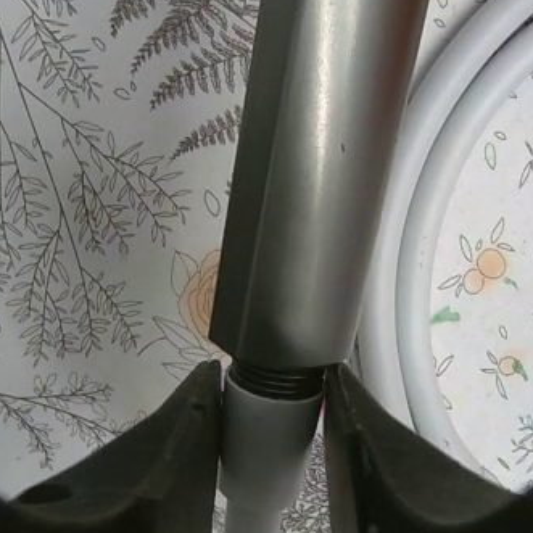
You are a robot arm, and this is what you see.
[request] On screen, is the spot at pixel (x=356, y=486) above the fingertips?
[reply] No.
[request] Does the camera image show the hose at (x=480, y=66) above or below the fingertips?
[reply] The hose at (x=480, y=66) appears above the fingertips in the camera image.
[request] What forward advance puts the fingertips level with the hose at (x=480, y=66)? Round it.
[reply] It's 12 cm.
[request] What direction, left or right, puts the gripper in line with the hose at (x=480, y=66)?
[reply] Right, no doubt.
